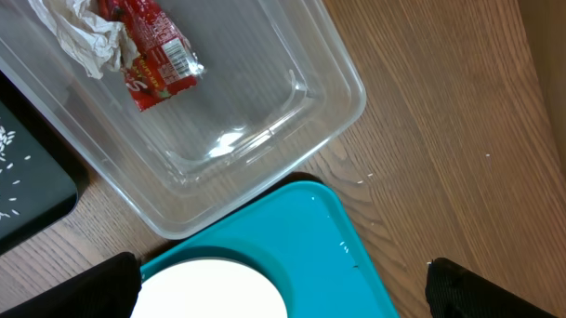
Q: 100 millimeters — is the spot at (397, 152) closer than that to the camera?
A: No
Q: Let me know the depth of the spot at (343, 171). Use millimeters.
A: 349 millimeters
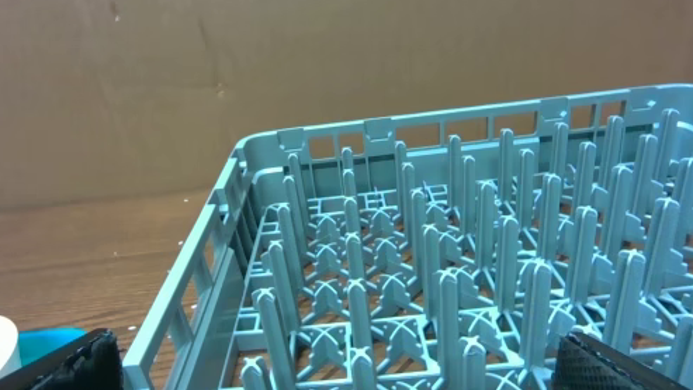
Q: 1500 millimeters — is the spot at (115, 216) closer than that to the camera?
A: Yes
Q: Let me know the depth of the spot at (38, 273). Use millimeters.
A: 485 millimeters
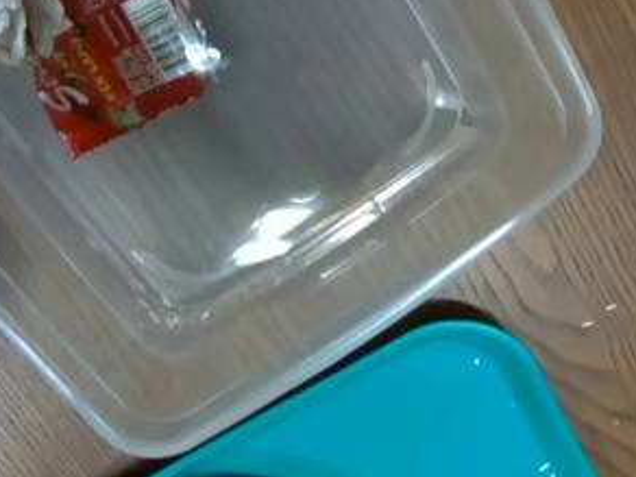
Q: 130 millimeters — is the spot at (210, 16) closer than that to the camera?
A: No
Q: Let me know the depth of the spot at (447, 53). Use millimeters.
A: 309 millimeters
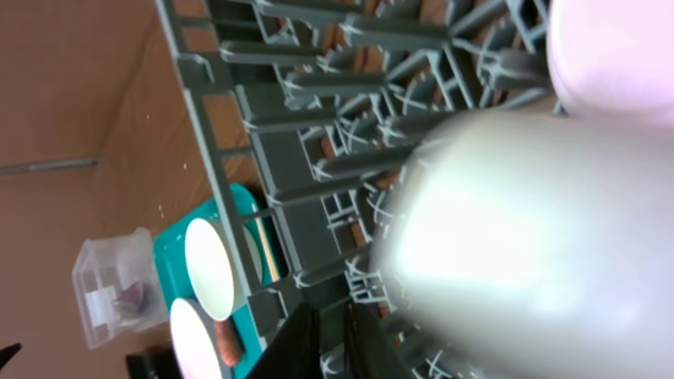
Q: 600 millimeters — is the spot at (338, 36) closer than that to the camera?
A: Yes
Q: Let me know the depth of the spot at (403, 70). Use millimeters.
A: 256 millimeters
